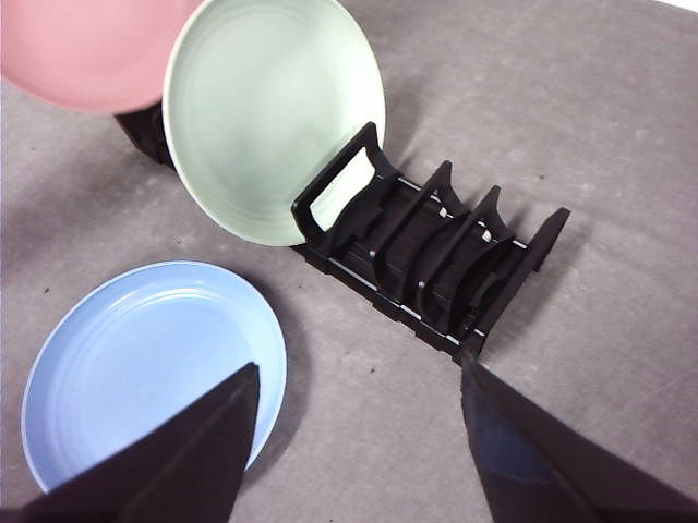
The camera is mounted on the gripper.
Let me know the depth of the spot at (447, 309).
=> 14.6 inches.
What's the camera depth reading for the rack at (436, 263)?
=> 13.4 inches.
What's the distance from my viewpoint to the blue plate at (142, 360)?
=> 15.4 inches.
